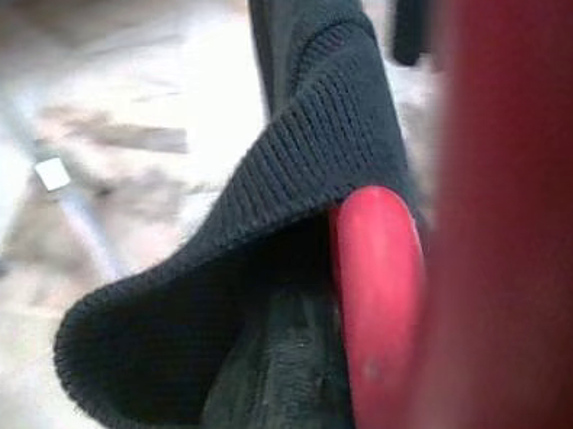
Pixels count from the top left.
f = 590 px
Prompt: Say the depth of the spot at [482, 245].
A. 8 cm B. 16 cm C. 80 cm D. 36 cm
Response: A

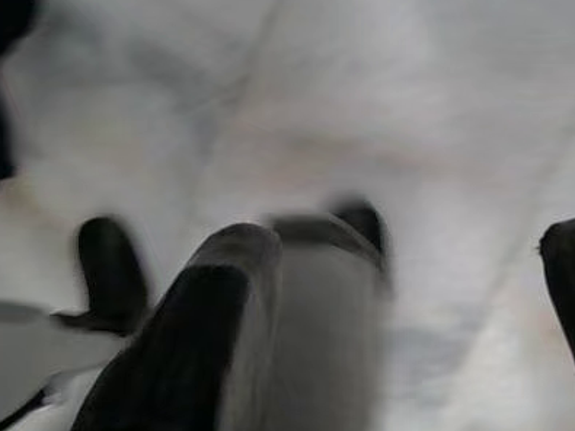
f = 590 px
Prompt: Say the depth of the spot at [173, 226].
A. 10 cm B. 65 cm C. 19 cm D. 35 cm
Response: B

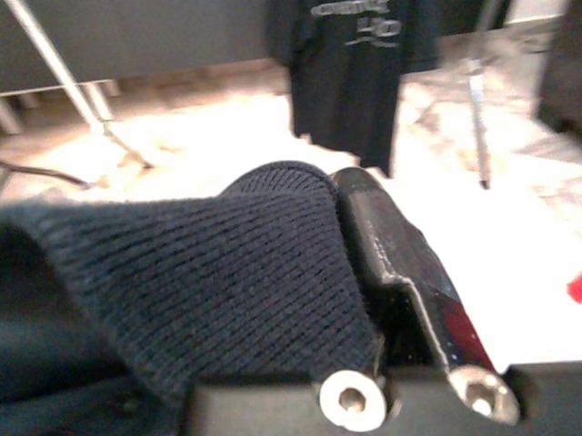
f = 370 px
Prompt: Say the depth of the spot at [438, 54].
A. 37 cm B. 79 cm C. 18 cm D. 8 cm
Response: B

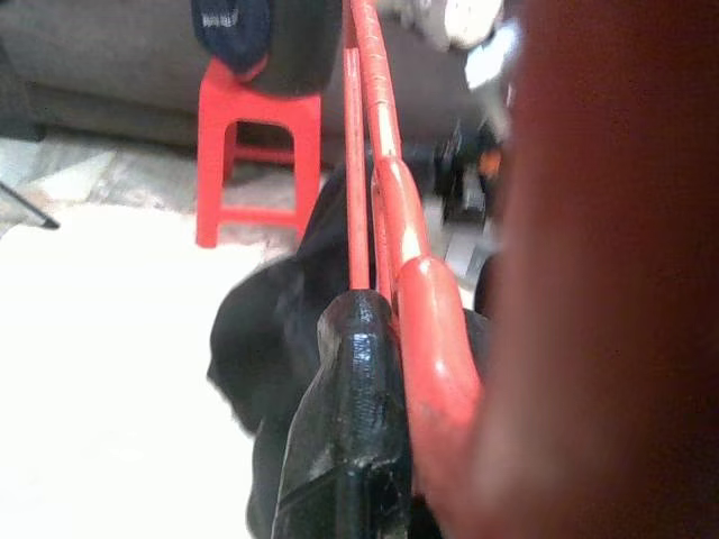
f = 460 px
Prompt: Say the depth of the spot at [264, 272].
A. 26 cm B. 17 cm
Response: A

